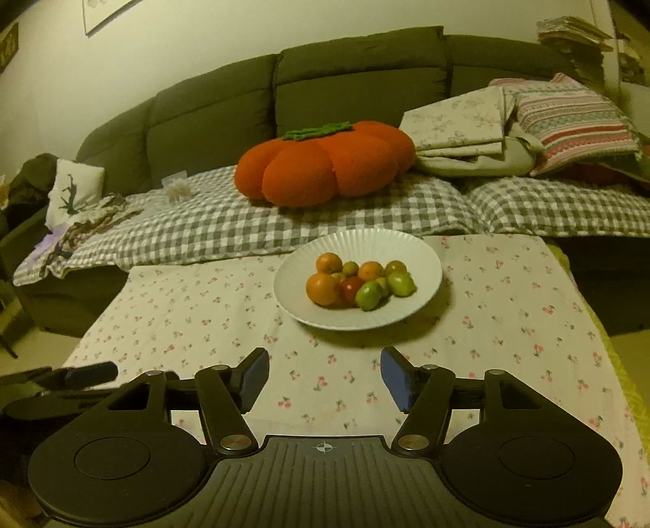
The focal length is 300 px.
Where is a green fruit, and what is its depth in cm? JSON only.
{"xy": [369, 295], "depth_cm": 34.1}
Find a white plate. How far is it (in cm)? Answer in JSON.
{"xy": [360, 246], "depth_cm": 45.2}
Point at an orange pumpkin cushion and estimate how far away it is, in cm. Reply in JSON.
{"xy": [357, 160], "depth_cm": 46.6}
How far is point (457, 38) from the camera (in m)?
0.717
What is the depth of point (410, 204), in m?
0.500
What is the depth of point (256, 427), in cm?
26.4
